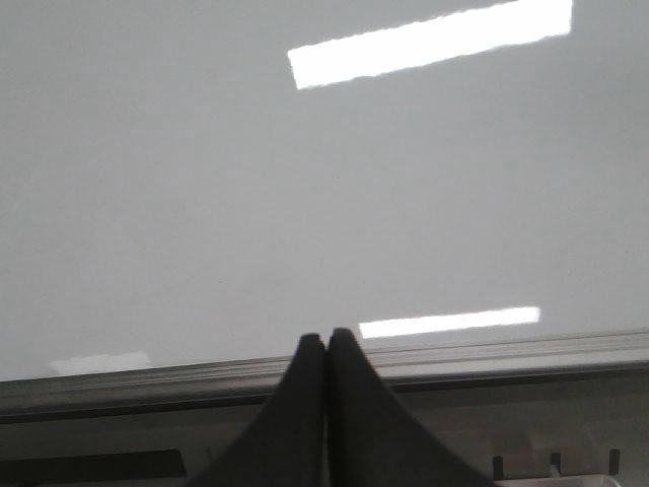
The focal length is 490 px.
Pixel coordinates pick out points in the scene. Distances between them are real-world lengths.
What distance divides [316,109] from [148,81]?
127 millimetres

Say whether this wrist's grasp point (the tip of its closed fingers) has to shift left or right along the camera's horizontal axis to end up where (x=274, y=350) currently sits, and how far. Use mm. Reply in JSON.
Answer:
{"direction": "left", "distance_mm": 34}

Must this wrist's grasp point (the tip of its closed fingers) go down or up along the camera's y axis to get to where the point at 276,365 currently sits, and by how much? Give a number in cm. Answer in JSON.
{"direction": "down", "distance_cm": 4.9}

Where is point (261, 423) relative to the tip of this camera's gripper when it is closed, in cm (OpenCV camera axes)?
(-1.1, -0.2, -4.0)

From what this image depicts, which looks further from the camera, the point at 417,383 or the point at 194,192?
the point at 194,192

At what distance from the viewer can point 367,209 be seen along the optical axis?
0.316 m

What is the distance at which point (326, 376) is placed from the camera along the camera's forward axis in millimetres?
92

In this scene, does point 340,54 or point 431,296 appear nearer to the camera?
point 431,296

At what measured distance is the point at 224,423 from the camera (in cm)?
33.2

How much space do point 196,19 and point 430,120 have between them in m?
0.186

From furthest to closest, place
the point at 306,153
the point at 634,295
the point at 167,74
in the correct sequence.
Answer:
the point at 167,74 → the point at 306,153 → the point at 634,295

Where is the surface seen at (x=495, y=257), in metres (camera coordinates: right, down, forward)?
(0.100, 0.015, 0.298)

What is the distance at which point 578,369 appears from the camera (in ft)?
0.914

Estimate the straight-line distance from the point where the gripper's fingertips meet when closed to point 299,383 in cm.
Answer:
2.9

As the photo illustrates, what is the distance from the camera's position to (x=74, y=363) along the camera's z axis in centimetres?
32.7

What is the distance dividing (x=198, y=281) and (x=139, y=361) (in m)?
0.062

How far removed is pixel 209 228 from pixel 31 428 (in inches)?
7.34

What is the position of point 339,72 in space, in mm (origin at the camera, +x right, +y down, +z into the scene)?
(7, -108, 337)

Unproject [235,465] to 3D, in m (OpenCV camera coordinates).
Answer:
(-0.012, 0.030, 0.066)

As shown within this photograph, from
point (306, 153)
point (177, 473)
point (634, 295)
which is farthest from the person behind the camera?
point (177, 473)

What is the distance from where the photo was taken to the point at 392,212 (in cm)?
31.3

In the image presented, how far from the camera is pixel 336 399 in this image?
0.087 metres

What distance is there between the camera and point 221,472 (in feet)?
0.210

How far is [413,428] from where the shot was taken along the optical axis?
7.5 cm

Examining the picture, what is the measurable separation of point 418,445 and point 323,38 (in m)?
0.319

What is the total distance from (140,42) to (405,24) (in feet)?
0.631

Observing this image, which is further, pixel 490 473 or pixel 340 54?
pixel 490 473
